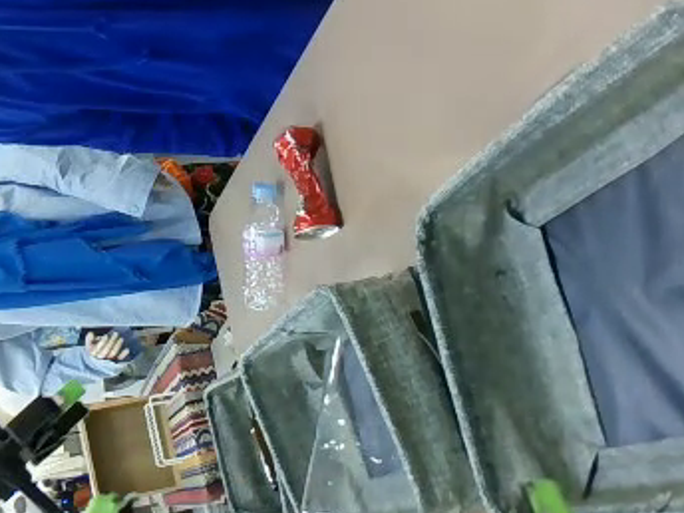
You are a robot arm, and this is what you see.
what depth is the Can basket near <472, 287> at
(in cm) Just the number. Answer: 50.2
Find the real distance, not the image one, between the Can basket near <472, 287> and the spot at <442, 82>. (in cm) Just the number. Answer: 18.9
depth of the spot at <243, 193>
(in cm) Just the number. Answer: 109.3
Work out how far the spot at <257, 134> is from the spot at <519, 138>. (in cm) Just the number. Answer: 66.6
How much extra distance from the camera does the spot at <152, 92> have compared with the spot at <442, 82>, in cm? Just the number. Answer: 33.3
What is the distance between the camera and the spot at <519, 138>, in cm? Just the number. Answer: 39.7
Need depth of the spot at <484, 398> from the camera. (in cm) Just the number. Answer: 47.2
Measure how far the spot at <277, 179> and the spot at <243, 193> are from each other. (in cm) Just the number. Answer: 14.9
